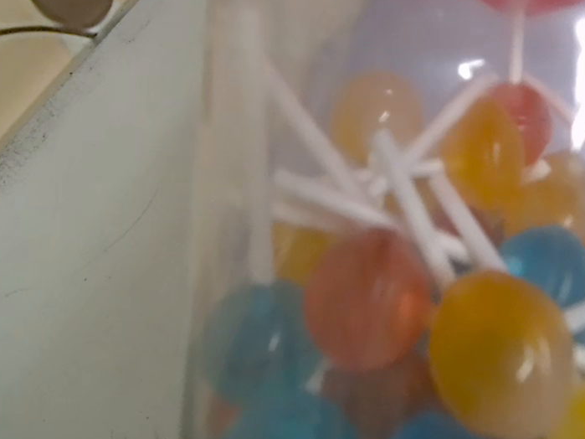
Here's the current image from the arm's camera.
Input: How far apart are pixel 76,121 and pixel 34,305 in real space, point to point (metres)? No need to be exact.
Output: 0.13 metres.
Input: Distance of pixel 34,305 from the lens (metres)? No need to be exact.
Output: 0.45 metres.
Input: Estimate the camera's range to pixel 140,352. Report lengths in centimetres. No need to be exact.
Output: 40 centimetres.
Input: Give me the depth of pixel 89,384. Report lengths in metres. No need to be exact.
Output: 0.40 metres.
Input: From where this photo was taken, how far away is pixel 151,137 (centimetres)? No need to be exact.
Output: 45 centimetres.
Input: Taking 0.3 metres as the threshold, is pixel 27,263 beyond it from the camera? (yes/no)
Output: Yes.
